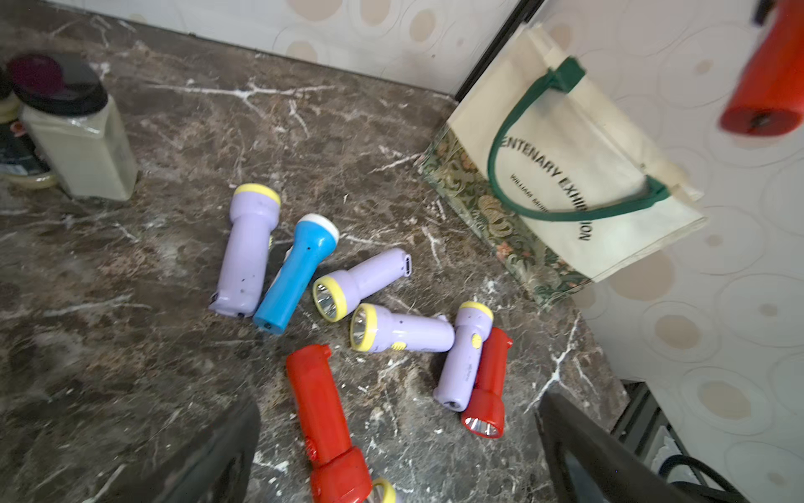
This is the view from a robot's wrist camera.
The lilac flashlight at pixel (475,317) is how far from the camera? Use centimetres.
35.4 centimetres
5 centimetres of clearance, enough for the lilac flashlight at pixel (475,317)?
yes
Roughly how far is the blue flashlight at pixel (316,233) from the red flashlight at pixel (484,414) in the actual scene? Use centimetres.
25.4 centimetres
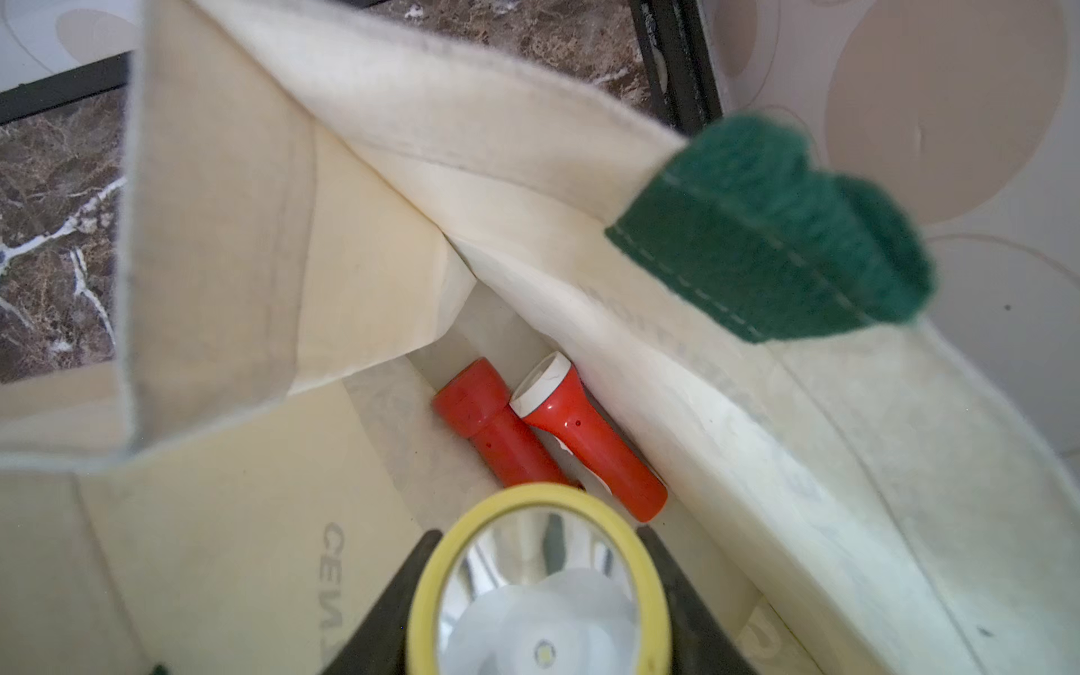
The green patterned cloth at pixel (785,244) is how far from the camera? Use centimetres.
5.4 centimetres
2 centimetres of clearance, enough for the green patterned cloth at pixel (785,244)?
no
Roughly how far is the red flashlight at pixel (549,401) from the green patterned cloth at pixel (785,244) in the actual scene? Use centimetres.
19.2 centimetres
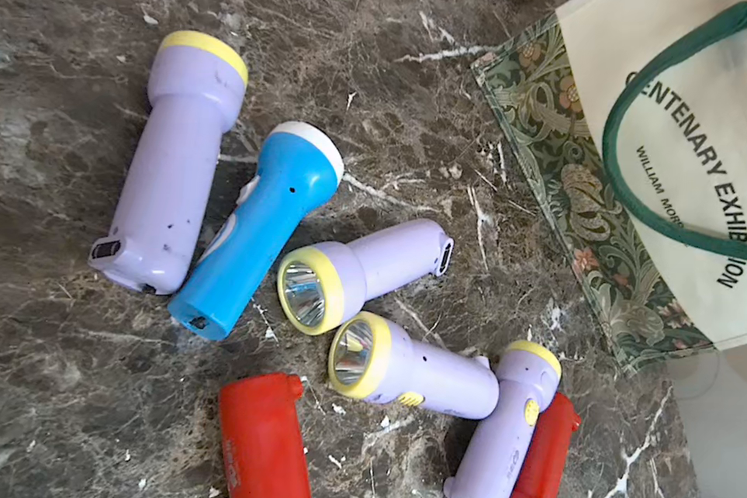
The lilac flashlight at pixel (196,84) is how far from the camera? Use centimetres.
25.5 centimetres
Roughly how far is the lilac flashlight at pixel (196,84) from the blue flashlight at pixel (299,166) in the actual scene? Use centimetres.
6.2 centimetres
